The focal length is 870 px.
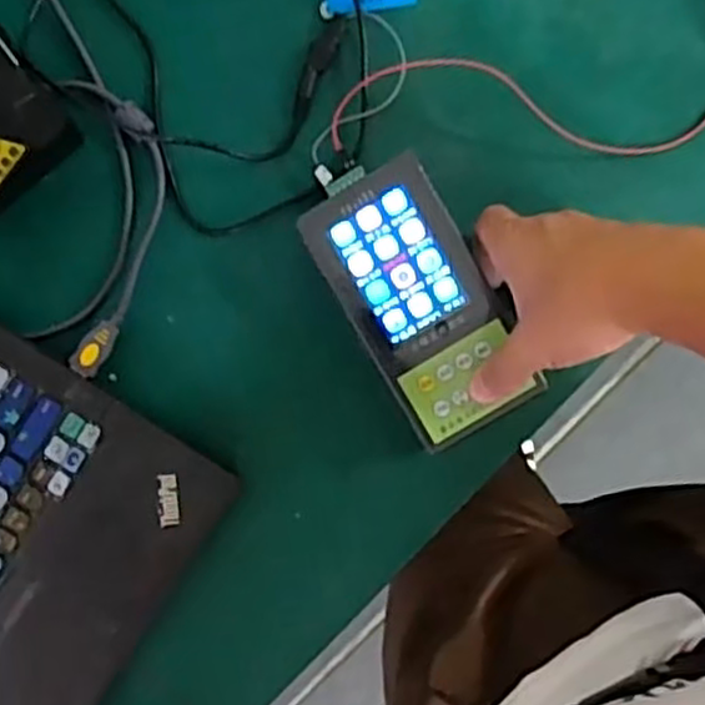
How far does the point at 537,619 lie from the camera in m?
0.533

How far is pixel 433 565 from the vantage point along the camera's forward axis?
26.44 inches

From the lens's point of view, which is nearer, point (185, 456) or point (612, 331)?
point (612, 331)

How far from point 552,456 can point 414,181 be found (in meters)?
0.933

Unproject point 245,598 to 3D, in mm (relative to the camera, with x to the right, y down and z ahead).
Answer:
(-66, 151, 517)

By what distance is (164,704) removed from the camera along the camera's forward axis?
507 mm

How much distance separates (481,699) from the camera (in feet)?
1.672

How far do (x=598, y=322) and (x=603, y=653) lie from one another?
182 millimetres

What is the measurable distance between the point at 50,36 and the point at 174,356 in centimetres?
19.1

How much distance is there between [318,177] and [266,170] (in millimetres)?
33

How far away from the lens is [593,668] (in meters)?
0.459

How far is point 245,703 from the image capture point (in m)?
0.520

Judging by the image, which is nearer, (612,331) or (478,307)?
(612,331)

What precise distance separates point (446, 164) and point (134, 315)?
0.659 feet

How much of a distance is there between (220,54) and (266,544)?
0.944 feet

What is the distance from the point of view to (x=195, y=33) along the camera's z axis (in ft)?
1.707

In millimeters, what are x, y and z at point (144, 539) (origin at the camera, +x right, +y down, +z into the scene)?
(-123, 112, 499)

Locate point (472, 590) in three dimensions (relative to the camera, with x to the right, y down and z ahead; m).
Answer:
(0.081, 0.166, 0.593)

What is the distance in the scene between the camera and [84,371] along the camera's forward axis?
498mm

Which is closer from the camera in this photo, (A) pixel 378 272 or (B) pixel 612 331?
(B) pixel 612 331

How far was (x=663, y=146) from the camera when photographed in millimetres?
529
